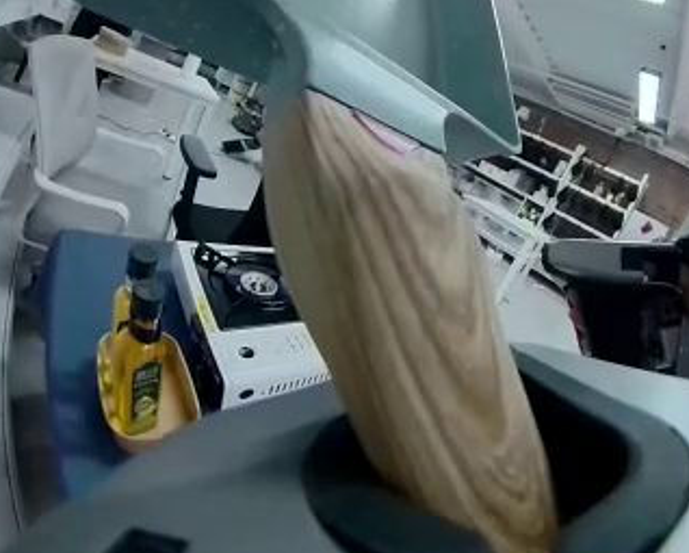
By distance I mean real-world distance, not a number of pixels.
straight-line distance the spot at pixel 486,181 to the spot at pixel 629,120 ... 2.23 m.
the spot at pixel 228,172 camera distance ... 3.22 m.
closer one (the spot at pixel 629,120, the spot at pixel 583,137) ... The spot at pixel 629,120.
